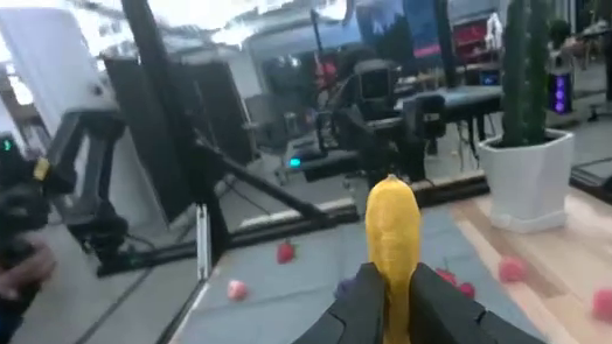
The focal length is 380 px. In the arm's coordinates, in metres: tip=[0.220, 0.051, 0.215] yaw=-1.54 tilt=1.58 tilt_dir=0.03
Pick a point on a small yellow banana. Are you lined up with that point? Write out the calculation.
Small yellow banana: at (391, 250)
Spot straight below the gripper: (393, 276)
Error right in the image ≈ 0.001 m
Error up in the image ≈ -0.007 m (measured parallel to the ground, though from here the point appears above the landing spot)
Image right, in the arm's axes = (cos(yaw), sin(yaw)) = (cos(-1.54), sin(-1.54)) = (0.031, -1.000)
Image up, in the arm's axes = (-sin(yaw), cos(yaw)) = (1.000, 0.031)
Move = error right × image right + error up × image up = 0.001 × (0.031, -1.000) + (-0.007) × (1.000, 0.031) = (-0.007, -0.001) m
Target = tip + move = (0.220, 0.051) + (-0.007, -0.001) = (0.213, 0.050) m
Length of the move = √((-0.007)² + (-0.001)²) = 0.007 m
Lined up (within 0.02 m)? 0.007 < 0.02, so yes
